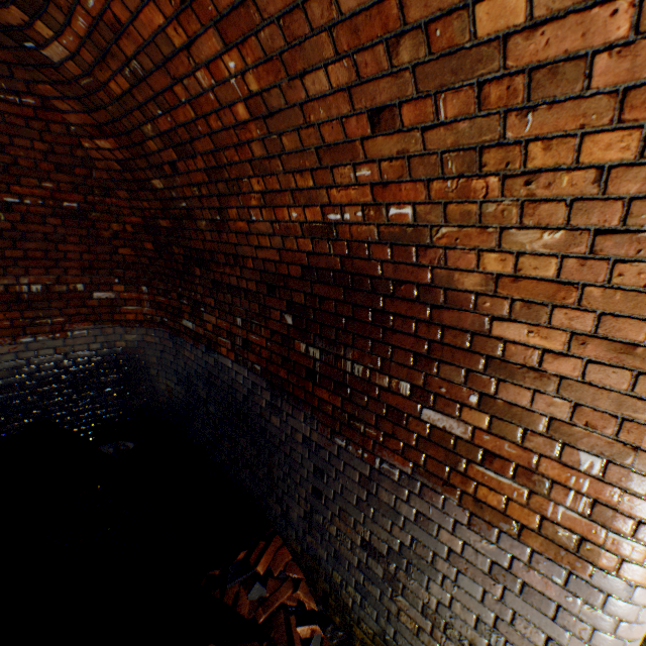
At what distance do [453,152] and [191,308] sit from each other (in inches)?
123

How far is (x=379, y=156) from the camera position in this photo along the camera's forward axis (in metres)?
1.34

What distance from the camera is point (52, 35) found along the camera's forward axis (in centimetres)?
193

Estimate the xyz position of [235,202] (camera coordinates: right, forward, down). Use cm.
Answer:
(-61, 224, -84)

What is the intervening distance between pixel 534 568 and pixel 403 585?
874 millimetres

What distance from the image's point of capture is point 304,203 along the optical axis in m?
1.80

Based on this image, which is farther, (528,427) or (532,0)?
(528,427)

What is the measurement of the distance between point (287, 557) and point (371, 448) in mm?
1570

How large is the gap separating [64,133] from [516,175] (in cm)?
353

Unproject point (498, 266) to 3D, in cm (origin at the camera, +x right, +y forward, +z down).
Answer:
(68, 126, -22)

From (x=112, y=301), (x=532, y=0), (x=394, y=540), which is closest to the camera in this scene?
(x=532, y=0)

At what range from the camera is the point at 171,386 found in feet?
14.0

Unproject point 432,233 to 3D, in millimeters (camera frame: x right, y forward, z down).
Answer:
(466, 1373, -380)

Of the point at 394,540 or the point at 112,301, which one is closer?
the point at 394,540

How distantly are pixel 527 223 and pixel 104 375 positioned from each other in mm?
4775

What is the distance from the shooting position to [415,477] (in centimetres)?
183

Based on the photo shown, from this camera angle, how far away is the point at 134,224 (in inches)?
141

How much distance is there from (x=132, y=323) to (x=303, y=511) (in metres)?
3.14

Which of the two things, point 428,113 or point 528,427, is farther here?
point 528,427

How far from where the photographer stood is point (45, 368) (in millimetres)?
3732

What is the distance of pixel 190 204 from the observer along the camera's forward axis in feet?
8.90

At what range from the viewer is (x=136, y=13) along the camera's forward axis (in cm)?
150

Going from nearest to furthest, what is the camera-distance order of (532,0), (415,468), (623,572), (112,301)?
(532,0), (623,572), (415,468), (112,301)
